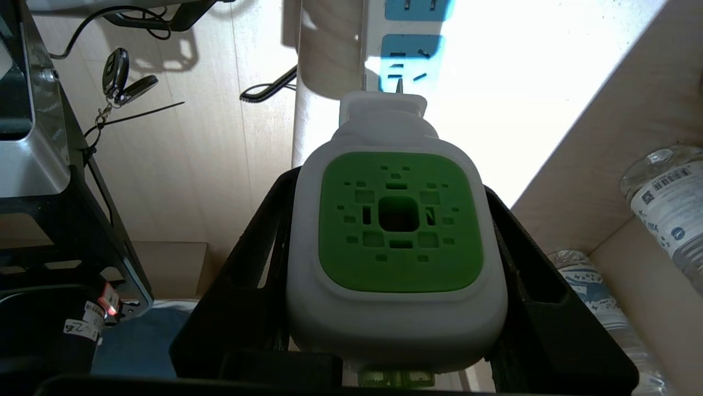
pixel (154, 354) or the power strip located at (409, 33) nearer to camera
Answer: the power strip located at (409, 33)
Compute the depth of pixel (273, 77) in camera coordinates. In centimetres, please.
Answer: 106.2 centimeters
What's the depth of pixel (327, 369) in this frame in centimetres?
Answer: 6.0 centimeters
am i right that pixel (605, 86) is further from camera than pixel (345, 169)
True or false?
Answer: true
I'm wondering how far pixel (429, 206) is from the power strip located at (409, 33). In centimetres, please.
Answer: 16.4 centimeters
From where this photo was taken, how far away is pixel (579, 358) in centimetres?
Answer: 6.4 centimeters
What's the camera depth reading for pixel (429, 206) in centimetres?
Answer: 8.4 centimeters
